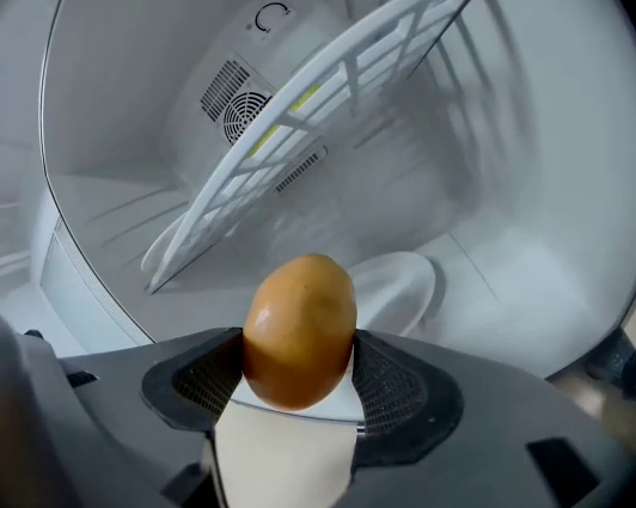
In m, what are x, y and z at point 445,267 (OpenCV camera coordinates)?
(0.118, 0.013, 0.152)

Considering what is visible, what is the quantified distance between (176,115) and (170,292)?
0.913 ft

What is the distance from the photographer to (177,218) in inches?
9.20

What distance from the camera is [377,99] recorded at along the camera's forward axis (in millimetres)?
159

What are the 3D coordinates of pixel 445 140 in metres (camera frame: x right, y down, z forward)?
(0.147, -0.124, 0.163)

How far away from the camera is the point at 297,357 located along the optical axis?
72 millimetres

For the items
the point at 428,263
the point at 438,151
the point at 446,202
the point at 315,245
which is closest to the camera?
the point at 428,263

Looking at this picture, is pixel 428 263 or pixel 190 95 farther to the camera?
pixel 190 95

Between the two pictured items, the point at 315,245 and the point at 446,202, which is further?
the point at 315,245

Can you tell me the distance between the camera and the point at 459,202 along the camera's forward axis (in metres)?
0.181

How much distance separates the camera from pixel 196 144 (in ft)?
0.718

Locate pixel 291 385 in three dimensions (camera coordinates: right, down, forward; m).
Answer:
(-0.011, 0.061, 0.073)

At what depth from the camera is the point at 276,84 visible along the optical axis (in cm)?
16.4

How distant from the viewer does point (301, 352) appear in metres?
0.073

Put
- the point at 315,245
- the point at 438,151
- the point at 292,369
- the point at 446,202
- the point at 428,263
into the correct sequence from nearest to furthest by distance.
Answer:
the point at 292,369, the point at 428,263, the point at 438,151, the point at 446,202, the point at 315,245

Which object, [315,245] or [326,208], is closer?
[326,208]

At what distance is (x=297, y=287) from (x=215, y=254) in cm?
24.8

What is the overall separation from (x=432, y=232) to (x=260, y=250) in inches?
10.51

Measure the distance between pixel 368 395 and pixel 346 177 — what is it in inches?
8.64

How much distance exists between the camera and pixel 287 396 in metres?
0.074

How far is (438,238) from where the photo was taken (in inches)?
7.32

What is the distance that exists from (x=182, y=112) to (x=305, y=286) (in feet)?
1.090

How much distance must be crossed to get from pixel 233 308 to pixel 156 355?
0.759 feet
